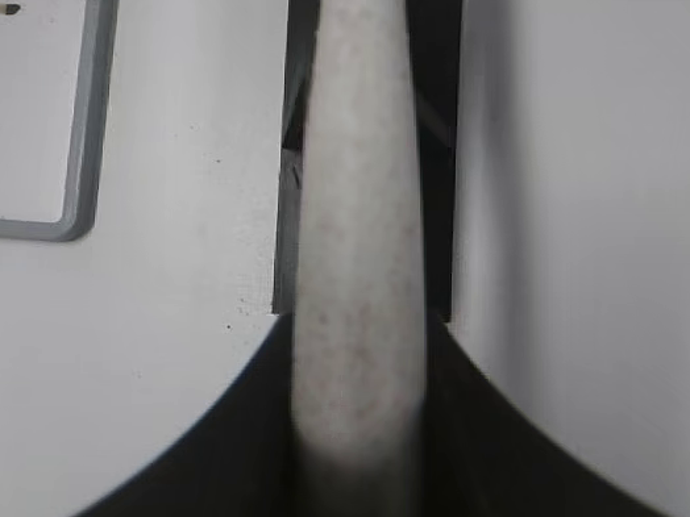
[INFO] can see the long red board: No.
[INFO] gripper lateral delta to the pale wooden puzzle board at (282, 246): Not in frame.
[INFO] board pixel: (23, 134)
